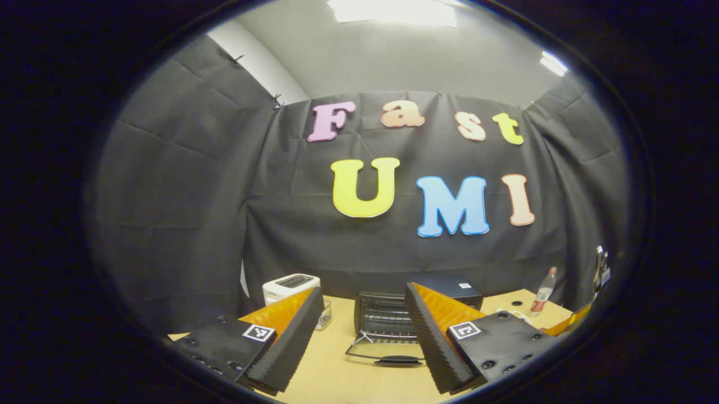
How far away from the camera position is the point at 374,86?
209.0cm

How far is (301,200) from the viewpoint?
3.092 feet

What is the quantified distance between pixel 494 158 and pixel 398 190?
0.624 metres

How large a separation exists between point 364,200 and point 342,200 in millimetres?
111

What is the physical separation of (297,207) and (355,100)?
93.8 centimetres

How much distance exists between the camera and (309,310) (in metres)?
0.104

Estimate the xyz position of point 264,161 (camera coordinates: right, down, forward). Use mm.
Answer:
(-619, -325, 1018)

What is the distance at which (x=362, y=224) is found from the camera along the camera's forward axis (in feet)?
2.819

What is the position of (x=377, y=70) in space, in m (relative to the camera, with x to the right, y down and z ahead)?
(0.241, -2.097, 1.795)

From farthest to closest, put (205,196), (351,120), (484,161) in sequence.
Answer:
(351,120)
(484,161)
(205,196)

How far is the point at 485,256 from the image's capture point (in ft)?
2.238

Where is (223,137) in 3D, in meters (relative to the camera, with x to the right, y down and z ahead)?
(-0.800, -0.454, 0.754)

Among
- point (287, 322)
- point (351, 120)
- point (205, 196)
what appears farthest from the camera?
point (351, 120)

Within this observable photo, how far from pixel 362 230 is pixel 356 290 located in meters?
0.342

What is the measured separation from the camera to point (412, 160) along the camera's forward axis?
89.0 centimetres

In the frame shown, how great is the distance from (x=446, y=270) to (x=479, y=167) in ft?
2.079

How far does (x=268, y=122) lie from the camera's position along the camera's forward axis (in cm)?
110.3

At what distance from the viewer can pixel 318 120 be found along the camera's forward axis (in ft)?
3.602

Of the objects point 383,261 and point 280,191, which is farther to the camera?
point 280,191

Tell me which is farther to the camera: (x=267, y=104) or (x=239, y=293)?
(x=267, y=104)

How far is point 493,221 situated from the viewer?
0.716 m

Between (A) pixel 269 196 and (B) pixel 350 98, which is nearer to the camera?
(A) pixel 269 196

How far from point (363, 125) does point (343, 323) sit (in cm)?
117.7
